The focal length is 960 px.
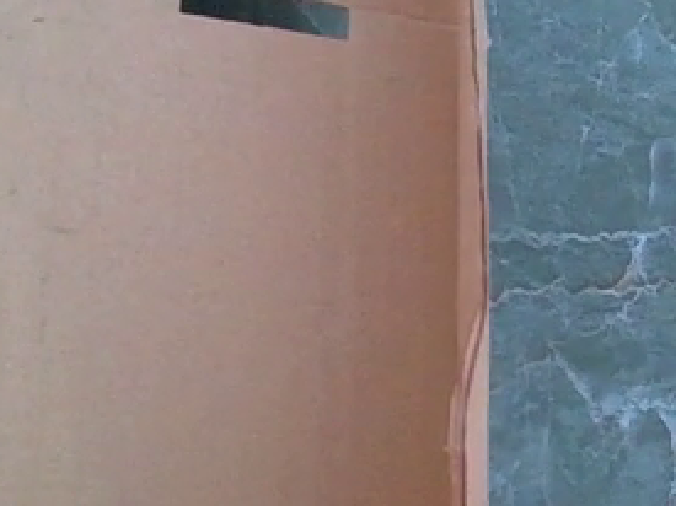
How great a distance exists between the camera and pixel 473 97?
146 mm

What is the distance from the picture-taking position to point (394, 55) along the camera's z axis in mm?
143

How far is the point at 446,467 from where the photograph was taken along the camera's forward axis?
132mm

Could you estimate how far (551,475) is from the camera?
0.508 ft

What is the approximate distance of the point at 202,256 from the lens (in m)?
0.126

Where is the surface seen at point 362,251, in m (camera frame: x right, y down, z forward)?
(0.004, 0.000, 0.135)

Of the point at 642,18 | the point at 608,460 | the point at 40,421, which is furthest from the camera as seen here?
the point at 642,18

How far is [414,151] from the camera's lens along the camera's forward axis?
141mm

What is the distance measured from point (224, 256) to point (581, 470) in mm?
73

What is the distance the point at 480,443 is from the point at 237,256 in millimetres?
46

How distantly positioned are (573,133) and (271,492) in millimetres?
88

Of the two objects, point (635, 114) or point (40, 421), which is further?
point (635, 114)

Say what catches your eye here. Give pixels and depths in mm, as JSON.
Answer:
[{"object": "panel", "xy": [52, 320], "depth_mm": 117}]

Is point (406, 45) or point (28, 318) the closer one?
point (28, 318)

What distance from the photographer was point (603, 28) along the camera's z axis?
0.181 meters

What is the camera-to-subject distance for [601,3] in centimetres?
18.2

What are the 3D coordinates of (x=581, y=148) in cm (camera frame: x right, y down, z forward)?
(4.4, -1.9, 17.2)

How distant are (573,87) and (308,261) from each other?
71 millimetres
